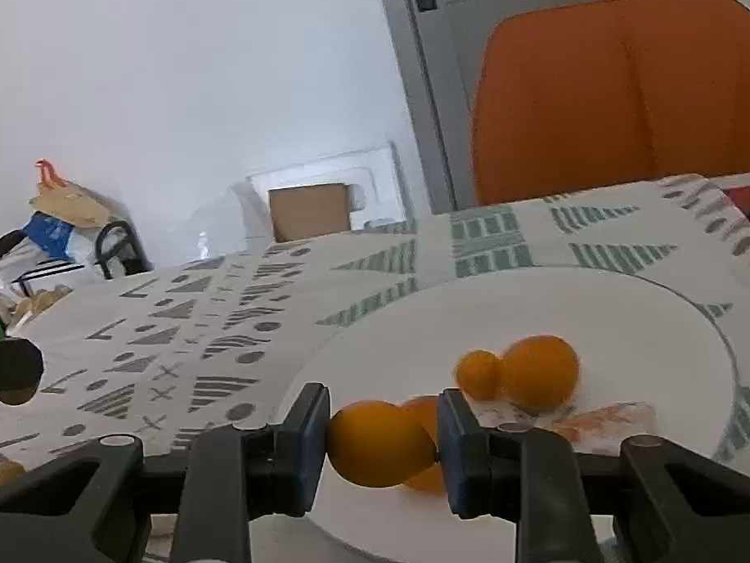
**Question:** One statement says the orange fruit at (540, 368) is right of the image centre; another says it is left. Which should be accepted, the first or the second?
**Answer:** the first

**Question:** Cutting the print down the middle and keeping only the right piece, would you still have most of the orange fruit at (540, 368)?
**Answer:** yes

